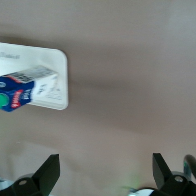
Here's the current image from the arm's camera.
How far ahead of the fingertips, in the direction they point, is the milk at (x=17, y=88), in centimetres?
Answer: Roughly 23.9cm
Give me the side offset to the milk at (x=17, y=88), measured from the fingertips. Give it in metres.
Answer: 0.235m to the left
